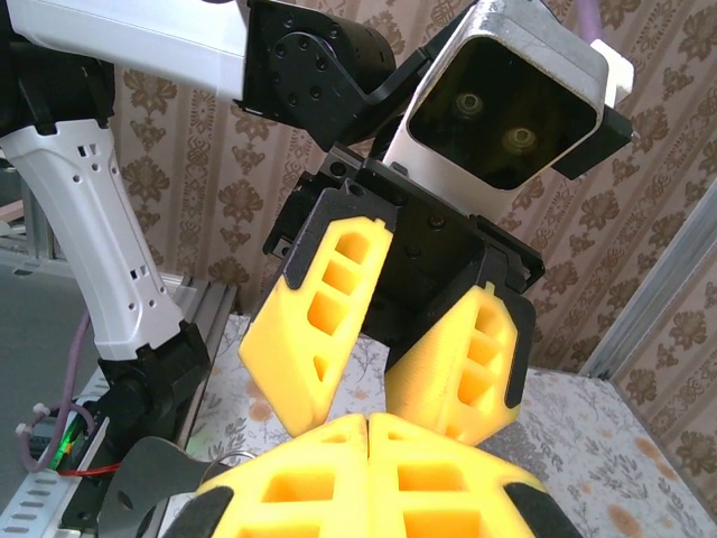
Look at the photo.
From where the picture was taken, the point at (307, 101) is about 219 millimetres away.
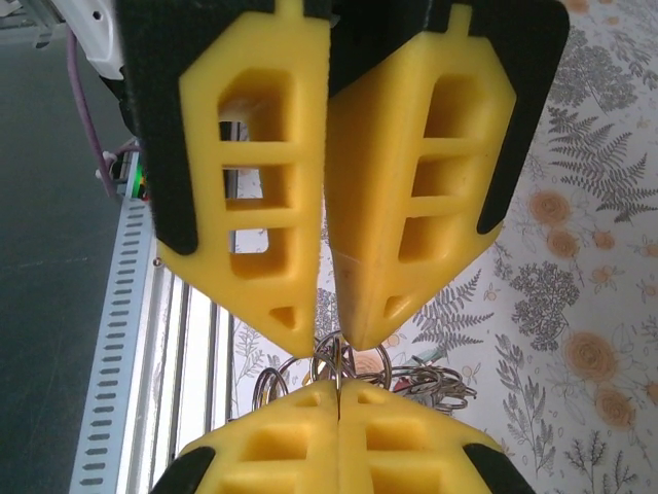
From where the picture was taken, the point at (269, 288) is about 70 millimetres away.
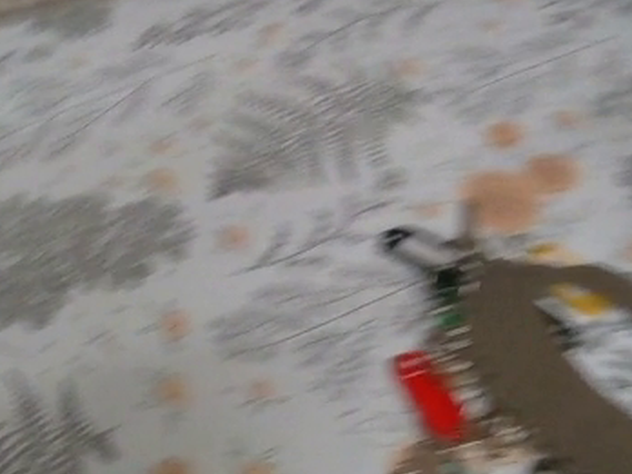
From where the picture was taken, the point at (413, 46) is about 497 millimetres away.
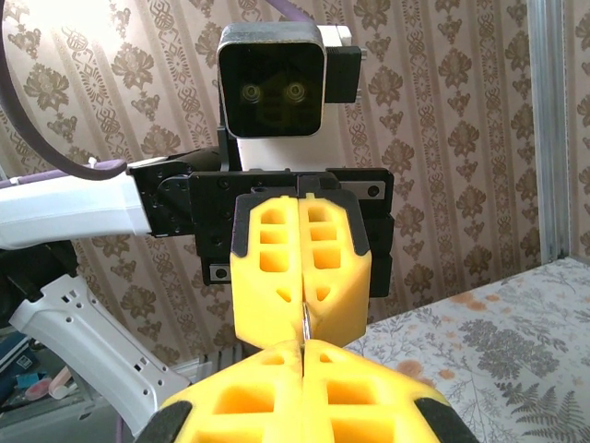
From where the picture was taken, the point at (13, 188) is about 309 millimetres away.
